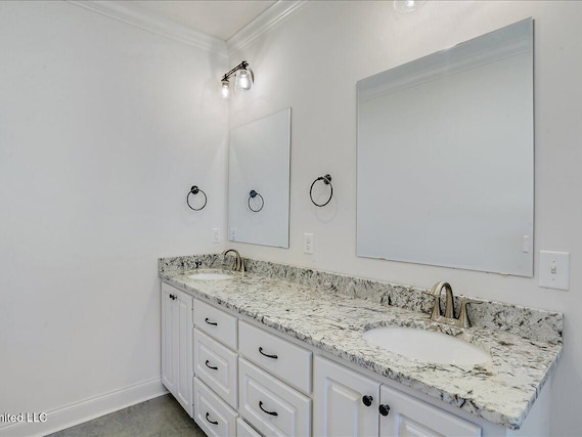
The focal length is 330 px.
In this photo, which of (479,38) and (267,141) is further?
(267,141)

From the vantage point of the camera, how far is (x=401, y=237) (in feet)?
5.08

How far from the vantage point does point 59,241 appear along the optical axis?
76.5 inches

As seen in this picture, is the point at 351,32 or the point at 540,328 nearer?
the point at 540,328

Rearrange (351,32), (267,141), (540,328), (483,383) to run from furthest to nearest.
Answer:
(267,141)
(351,32)
(540,328)
(483,383)

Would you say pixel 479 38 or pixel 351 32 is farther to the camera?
pixel 351 32

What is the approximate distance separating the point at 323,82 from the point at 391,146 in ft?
2.05

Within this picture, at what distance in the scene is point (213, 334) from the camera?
1.71 m

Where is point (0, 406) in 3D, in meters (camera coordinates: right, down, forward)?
(-1.59, 1.03, 1.77)

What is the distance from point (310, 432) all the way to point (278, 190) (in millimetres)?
1414

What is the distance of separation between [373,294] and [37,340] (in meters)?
1.93

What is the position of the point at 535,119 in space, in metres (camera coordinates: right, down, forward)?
(0.85, -0.35, 1.16)

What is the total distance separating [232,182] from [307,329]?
5.49ft

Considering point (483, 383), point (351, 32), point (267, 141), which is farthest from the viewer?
point (267, 141)

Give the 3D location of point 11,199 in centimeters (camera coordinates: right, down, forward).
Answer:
(-154, -11, 179)

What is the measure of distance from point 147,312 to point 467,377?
207cm

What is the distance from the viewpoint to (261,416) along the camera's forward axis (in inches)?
54.8

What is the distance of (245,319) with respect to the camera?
1.49 meters

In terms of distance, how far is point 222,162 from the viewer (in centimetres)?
268

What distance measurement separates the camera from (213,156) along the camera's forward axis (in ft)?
8.60

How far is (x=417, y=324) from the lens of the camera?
1.28 metres

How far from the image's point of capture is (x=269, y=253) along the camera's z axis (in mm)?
2287

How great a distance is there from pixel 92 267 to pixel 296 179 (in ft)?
4.62
